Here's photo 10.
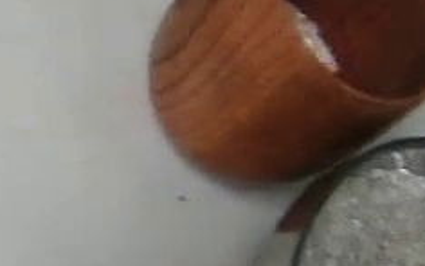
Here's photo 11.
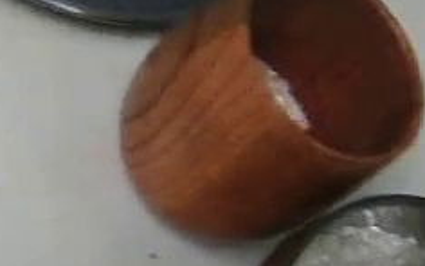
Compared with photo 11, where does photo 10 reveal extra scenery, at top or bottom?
bottom
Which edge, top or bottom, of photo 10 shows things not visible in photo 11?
bottom
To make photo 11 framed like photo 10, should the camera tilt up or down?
down
